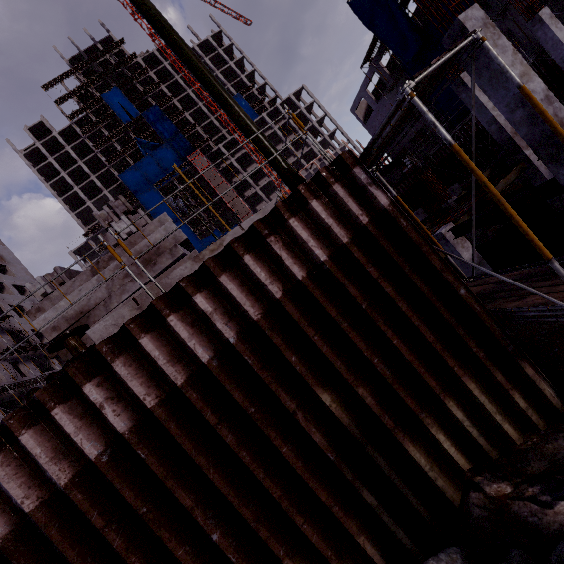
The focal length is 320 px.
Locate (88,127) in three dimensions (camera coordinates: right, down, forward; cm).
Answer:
(-4006, -3204, 6924)

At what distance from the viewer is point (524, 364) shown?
5419 millimetres

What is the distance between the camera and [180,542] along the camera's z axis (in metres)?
4.59

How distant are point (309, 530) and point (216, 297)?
151 inches

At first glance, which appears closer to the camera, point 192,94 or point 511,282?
point 511,282

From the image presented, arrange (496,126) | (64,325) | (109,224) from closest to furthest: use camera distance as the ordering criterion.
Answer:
1. (64,325)
2. (109,224)
3. (496,126)

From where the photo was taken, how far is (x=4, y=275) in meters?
44.9

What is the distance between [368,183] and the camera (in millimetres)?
5587

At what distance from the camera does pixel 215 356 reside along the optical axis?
5.02m

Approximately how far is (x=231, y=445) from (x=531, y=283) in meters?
6.09

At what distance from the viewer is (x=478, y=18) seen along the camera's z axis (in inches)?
264

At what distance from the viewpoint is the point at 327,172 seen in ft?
18.2

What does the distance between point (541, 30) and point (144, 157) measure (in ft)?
229

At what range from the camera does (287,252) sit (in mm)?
5327

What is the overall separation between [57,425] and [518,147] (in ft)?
53.9

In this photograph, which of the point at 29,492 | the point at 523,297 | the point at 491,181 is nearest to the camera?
the point at 29,492

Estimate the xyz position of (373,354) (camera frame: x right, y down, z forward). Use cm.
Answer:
(153, 121, 520)

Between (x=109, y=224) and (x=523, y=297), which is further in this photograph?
(x=109, y=224)

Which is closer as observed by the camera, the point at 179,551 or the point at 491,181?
the point at 179,551

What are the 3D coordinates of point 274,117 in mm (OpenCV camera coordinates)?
(-1648, -37929, 74947)

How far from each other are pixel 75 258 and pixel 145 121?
33.1m

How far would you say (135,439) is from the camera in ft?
15.4

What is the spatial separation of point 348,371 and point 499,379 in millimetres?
2711
